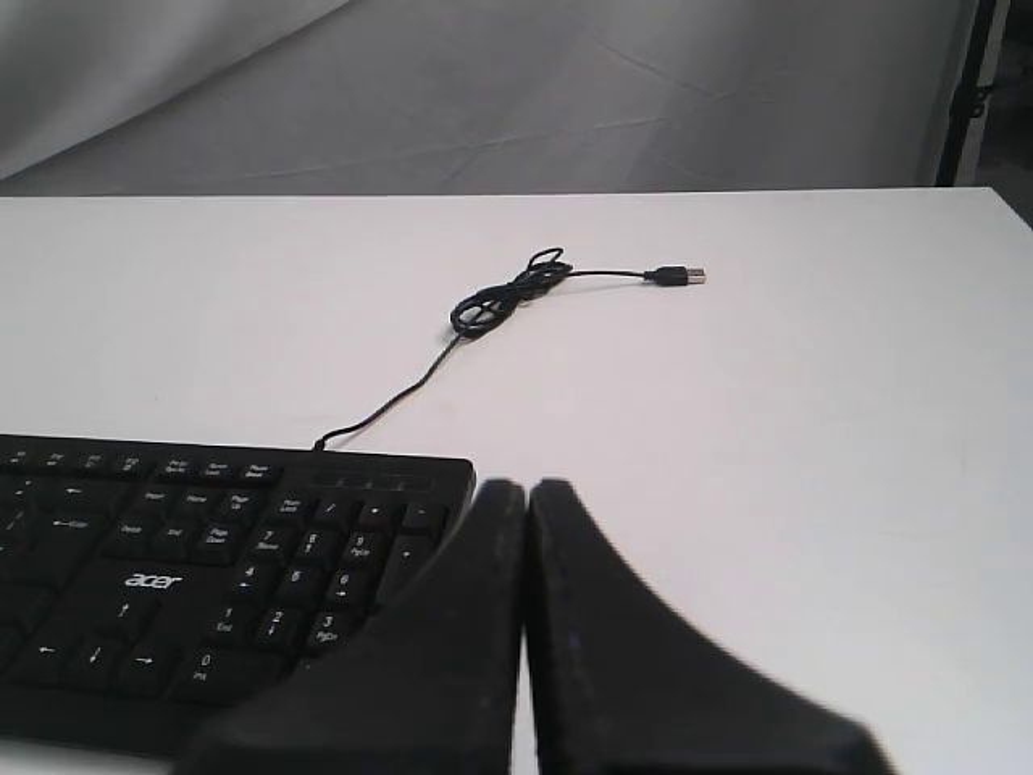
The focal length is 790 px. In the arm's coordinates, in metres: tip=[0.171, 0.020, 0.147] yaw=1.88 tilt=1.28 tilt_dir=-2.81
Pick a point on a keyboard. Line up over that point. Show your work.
Keyboard: pixel (212, 583)
Going straight down, the gripper lands: below the image
Gap right in the image ≈ -0.121 m
Gap up in the image ≈ 0.112 m
Image right, in the arm's axes = (cos(yaw), sin(yaw)) = (cos(1.88), sin(1.88)) = (-0.304, 0.953)
Image up, in the arm's axes = (-sin(yaw), cos(yaw)) = (-0.953, -0.304)
Move = gap right × image right + gap up × image up = -0.121 × (-0.304, 0.953) + 0.112 × (-0.953, -0.304) = (-0.070, -0.149) m
New position = tip + move = (0.171, 0.020) + (-0.070, -0.149) = (0.101, -0.129) m
Length of the move = √((-0.070)² + (-0.149)²) = 0.165 m
Lined up to begin with (within 0.02 m)? 0.165 ≥ 0.02, so no
